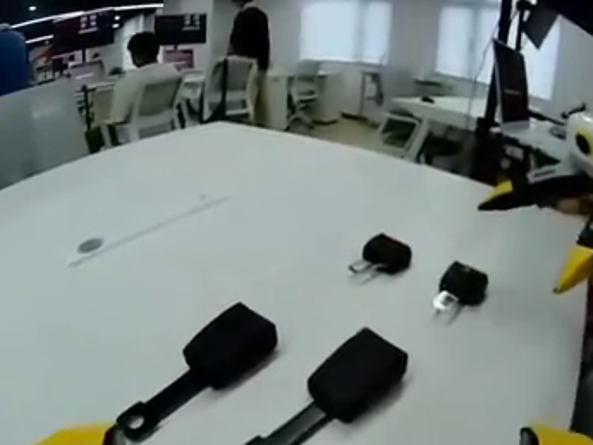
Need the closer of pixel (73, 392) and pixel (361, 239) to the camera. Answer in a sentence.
Pixel (73, 392) is nearer.
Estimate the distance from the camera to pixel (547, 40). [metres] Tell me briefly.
Roughly 2.709 m from the viewpoint.
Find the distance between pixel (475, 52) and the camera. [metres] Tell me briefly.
About 3.311 m.
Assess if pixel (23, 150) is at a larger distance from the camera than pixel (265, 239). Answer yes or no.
yes
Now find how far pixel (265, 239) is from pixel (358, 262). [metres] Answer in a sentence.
It's about 0.131 m.
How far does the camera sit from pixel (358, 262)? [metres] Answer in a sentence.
Pixel (358, 262) sits about 0.432 m away.
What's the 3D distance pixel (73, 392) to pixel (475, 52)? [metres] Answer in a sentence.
They're about 4.229 m apart.
